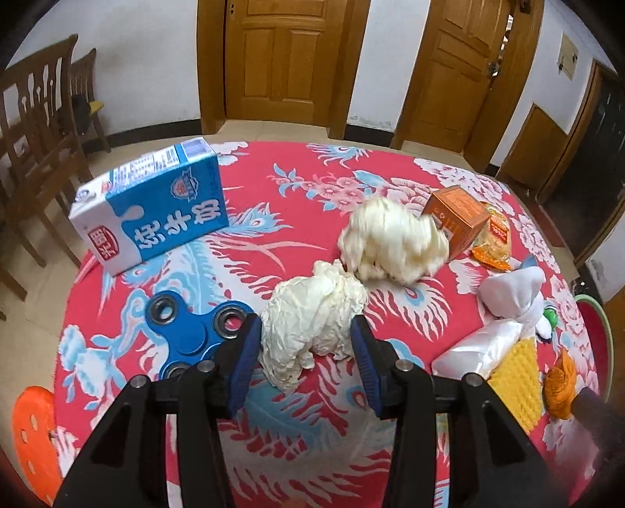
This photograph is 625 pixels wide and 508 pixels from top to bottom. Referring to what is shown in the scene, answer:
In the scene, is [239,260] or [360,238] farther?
[239,260]

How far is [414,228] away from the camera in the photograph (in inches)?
4.95

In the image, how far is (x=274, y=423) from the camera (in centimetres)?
10.1

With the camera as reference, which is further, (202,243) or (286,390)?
(202,243)

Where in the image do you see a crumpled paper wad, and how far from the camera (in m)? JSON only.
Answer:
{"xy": [313, 324], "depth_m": 0.106}

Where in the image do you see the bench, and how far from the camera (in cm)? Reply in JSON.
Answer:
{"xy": [297, 203], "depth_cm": 20.1}

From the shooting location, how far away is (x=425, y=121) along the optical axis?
5.097 feet

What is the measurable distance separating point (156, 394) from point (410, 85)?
1744 millimetres

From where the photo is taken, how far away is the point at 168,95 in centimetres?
111.2

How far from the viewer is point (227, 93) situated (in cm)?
138.6

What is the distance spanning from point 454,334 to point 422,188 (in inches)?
6.83

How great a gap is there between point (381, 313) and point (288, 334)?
6.9 centimetres

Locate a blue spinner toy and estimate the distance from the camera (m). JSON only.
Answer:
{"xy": [195, 328], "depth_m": 0.117}

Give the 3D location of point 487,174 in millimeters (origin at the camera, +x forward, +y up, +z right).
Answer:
(1650, 771, 1625)

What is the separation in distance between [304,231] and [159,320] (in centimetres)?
12.0

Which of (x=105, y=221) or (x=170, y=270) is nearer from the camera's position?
(x=105, y=221)

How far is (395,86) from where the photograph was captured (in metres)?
1.167

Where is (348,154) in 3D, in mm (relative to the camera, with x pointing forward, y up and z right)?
(268, 125, 46)

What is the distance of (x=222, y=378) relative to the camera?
0.229 feet

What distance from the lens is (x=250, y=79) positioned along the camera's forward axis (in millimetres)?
1317
